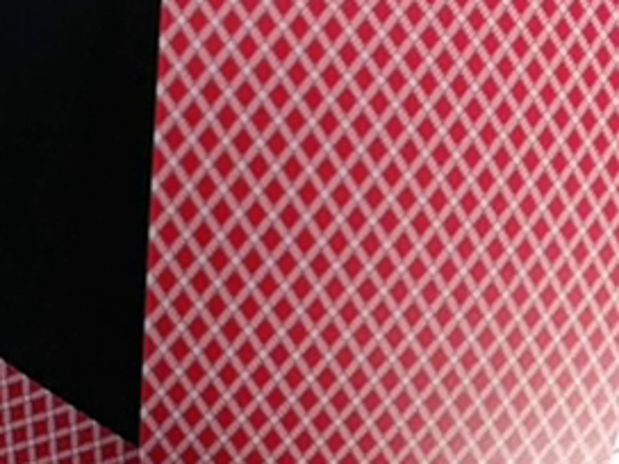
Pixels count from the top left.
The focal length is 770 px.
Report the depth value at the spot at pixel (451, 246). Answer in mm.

92 millimetres.

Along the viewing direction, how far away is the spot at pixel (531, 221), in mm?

93 millimetres.

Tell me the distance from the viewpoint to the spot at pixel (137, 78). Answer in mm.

99 millimetres.

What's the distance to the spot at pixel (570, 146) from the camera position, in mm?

92 millimetres.

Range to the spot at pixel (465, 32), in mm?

90 millimetres.

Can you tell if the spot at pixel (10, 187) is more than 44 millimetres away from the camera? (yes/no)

Yes.

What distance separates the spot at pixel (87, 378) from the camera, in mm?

102 millimetres.

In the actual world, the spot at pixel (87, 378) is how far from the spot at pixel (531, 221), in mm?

62 millimetres.

